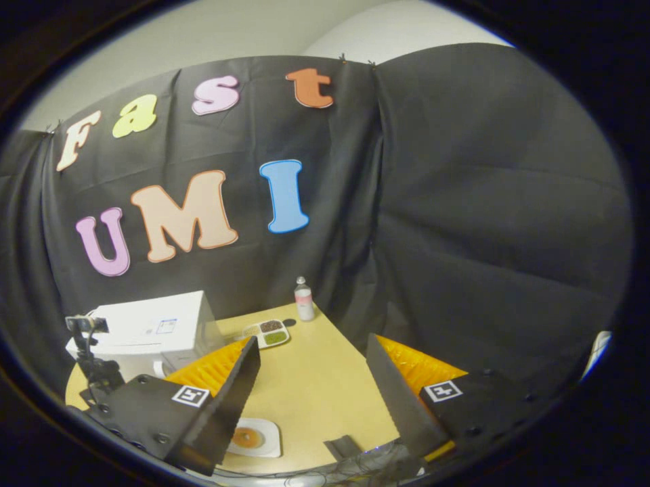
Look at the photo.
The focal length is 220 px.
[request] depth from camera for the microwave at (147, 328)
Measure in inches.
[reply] Close to 13.7 in.
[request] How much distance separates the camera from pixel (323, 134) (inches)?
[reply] Roughly 31.6 in from the viewpoint.
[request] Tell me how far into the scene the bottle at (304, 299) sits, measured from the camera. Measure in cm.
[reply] About 73.8 cm from the camera.
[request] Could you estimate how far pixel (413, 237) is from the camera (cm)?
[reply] Estimated at 78.8 cm.
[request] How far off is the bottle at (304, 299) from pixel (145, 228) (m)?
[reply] Straight line: 0.669 m.
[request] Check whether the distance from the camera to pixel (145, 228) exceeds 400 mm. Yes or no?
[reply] Yes
